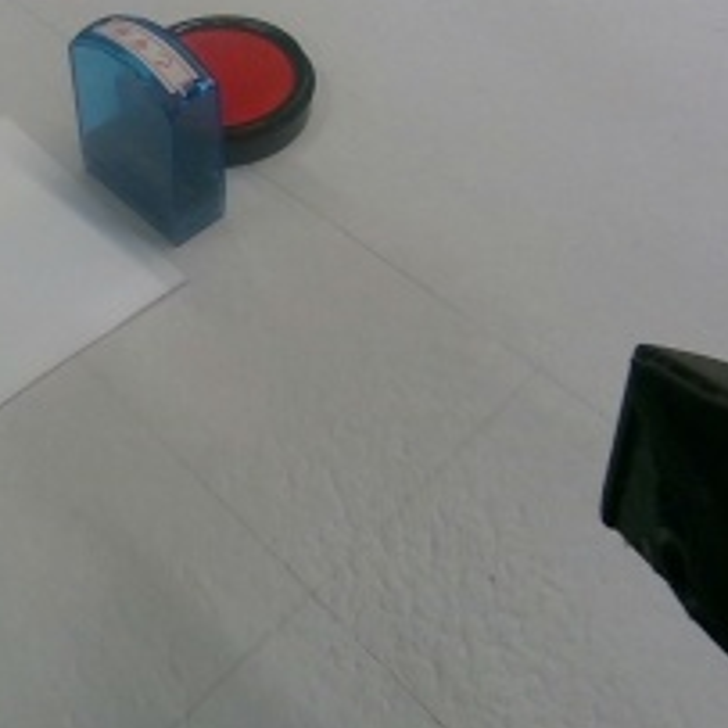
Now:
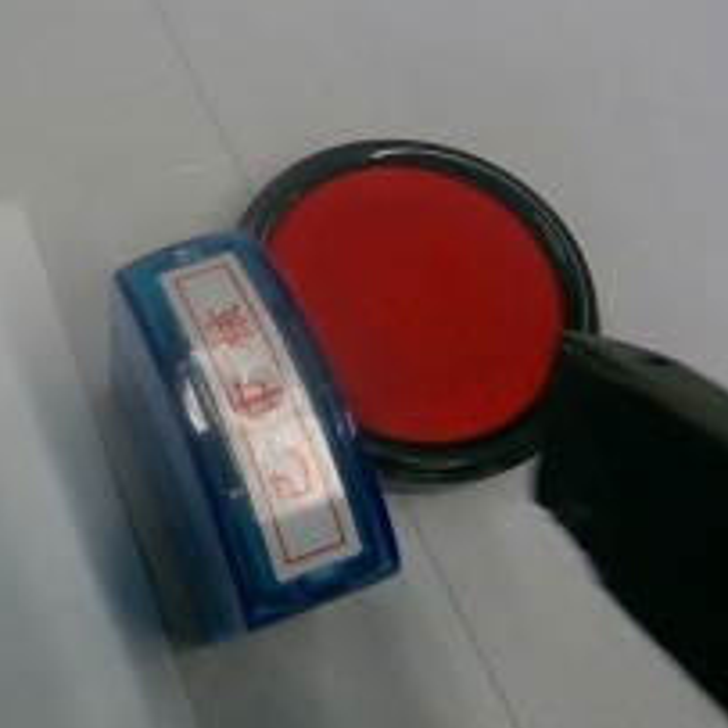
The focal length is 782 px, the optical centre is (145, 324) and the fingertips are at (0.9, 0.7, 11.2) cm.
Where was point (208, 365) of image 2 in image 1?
[120, 41]
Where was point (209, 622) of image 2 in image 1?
[170, 230]
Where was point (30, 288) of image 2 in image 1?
[25, 146]
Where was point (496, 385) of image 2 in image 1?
[270, 93]
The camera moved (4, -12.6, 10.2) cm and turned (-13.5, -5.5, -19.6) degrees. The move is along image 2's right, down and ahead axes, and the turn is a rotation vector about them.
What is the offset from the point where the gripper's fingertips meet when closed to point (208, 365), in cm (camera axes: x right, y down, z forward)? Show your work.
Same point in image 1: (120, 41)
Lens distortion: small
Without the rotation = (120, 41) rotated by (13.5, 5.5, 19.6) degrees = (339, -168)
Shift in y = -168 - 365 = -533 px
Pixels from centre = -168 - 324 = -492 px
Depth = (focal length * move down - pixels from centre * move ahead) / shift = (782 * (-12.6) - (-492) * 10.2) / (-533) = (-9853.2 - (-5018.4)) / (-533) = -4834.8 / (-533) = 9.1 cm
Right of the camera = (x - centre x) * depth / focal length = (208 - 145) * 9.1 / 782 = 0.7 cm
Down from the camera = (y - centre y) * depth / focal length = (365 - 324) * 9.1 / 782 = 0.5 cm
Offset = (right, down, depth) - fingertips = (0.7, 0.5, 9.1) - (0.9, 0.7, 11.2) = (-0.2, -0.2, -2.1) cm
Would closing now pinch that exact spot? yes
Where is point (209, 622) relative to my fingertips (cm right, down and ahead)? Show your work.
Same point in image 1: (170, 230)
Lens distortion: small
Without the rotation = (170, 230) rotated by (13.5, 5.5, 19.6) degrees = (313, 64)
Shift in y = 64 - 622 = -558 px
Pixels from centre = 64 - 324 = -260 px
Depth = (focal length * move down - pixels from centre * move ahead) / shift = (782 * (-12.6) - (-260) * 10.2) / (-558) = (-9853.2 - (-2652)) / (-558) = -7201.2 / (-558) = 12.9 cm
Right of the camera = (x - centre x) * depth / focal length = (209 - 145) * 12.9 / 782 = 1.1 cm
Down from the camera = (y - centre y) * depth / focal length = (622 - 324) * 12.9 / 782 = 4.9 cm
Offset = (right, down, depth) - fingertips = (1.1, 4.9, 12.9) - (0.9, 0.7, 11.2) = (0.2, 4.2, 1.7) cm
Would closing now pinch that exact spot? no
